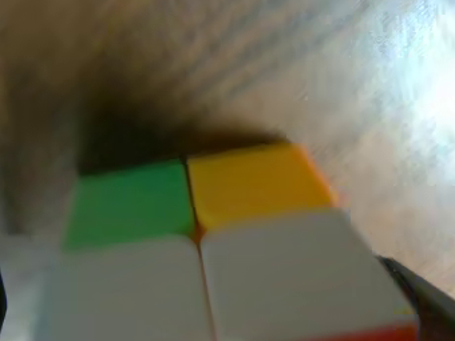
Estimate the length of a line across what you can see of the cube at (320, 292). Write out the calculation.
True span ≈ 2.7 cm
Opposite edges: (210, 305), (395, 284)
Apparent span = √((395 − 210)² + (305 − 284)²) = 186 px
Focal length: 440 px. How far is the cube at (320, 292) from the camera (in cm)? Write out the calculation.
Depth = focal length × true span / apparent span = 440 × 2.7 / 186 = 6.4 cm
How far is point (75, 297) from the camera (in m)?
0.07
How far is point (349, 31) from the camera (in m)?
0.09
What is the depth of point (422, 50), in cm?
8.9
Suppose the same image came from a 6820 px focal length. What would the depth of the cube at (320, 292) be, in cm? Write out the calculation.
Depth = focal length × true span / apparent span = 6820 × 2.7 / 186 = 99.0 cm
